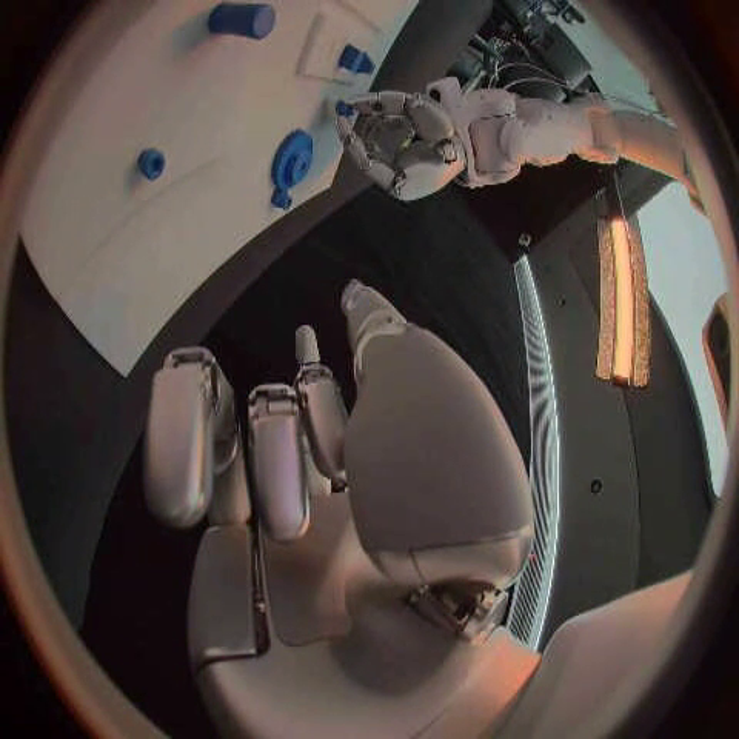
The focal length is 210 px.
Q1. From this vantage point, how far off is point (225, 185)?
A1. About 13.4 cm from the camera.

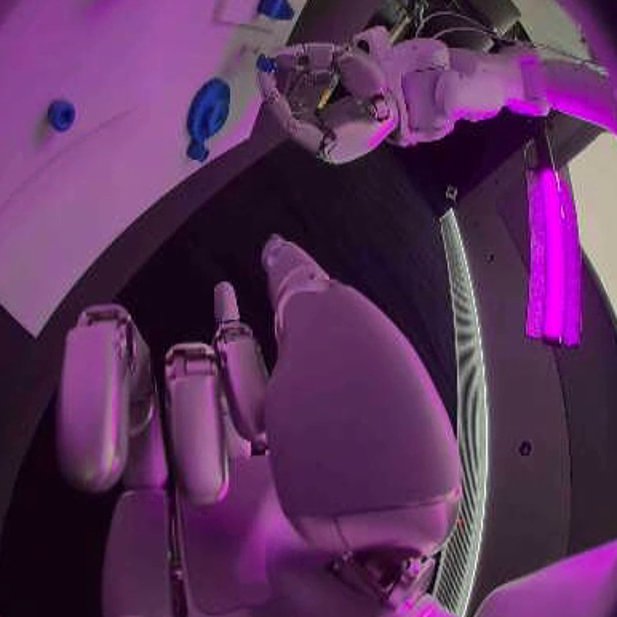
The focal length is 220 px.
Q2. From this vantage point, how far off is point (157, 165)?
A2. About 17.3 cm from the camera.

